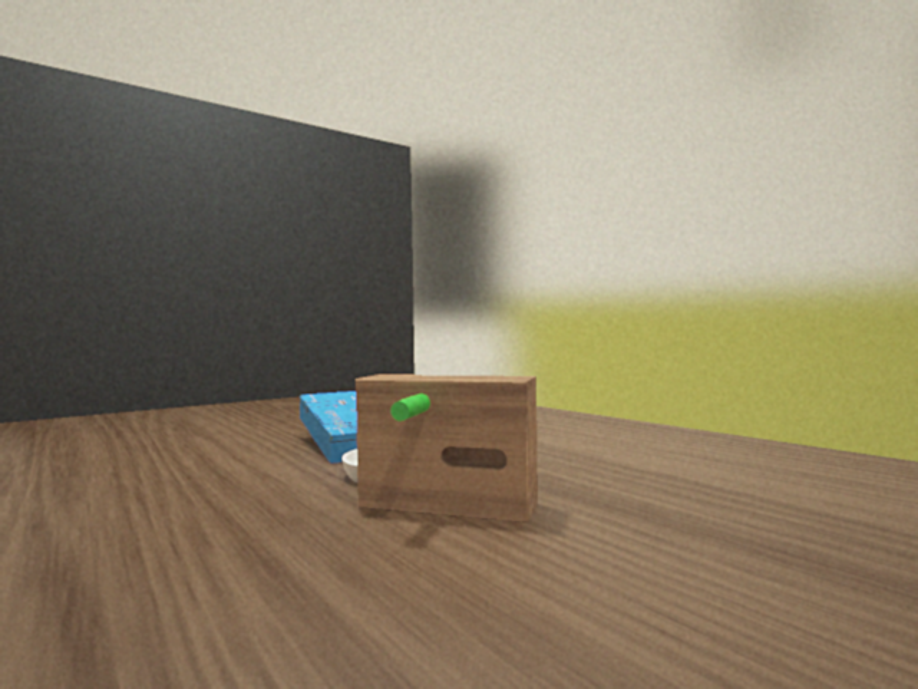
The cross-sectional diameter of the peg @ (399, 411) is 1.1 cm.
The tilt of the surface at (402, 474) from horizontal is 90°.
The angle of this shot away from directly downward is 89°.
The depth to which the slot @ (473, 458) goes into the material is 1.6 cm.
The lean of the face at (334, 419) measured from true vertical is 81°.
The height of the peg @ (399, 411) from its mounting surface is 3.2 cm.
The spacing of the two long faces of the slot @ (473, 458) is 1.3 cm.
